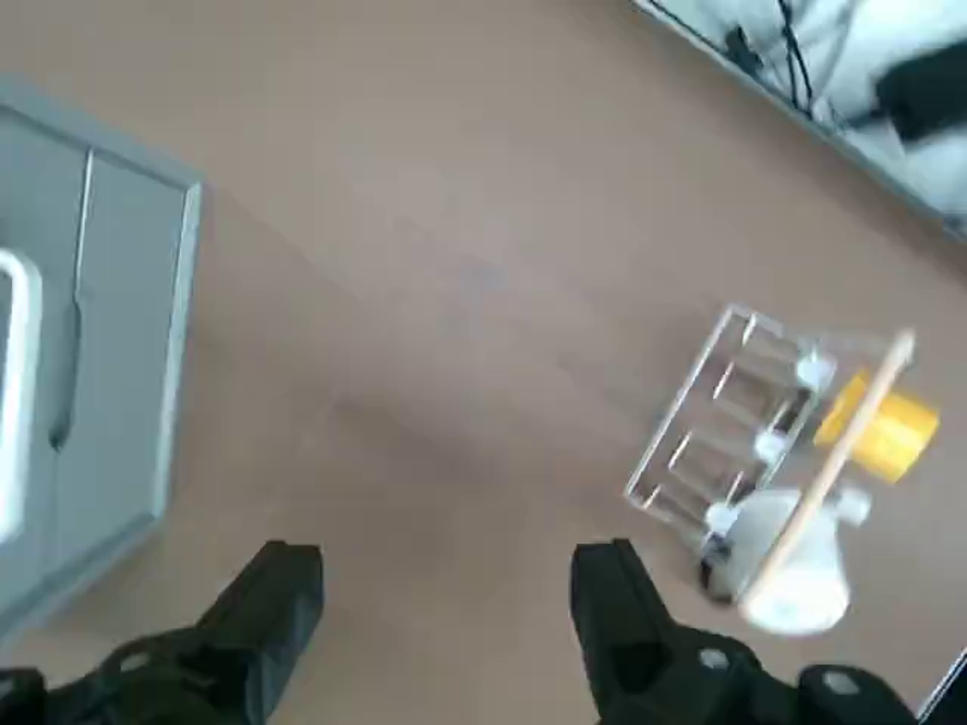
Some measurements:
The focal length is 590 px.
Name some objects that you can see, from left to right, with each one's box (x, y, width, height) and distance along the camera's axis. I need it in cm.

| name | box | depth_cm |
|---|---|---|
| wooden stick | [739, 329, 177, 278] | 44.5 |
| yellow cup | [813, 370, 127, 113] | 45.9 |
| black power adapter | [846, 39, 121, 104] | 57.4 |

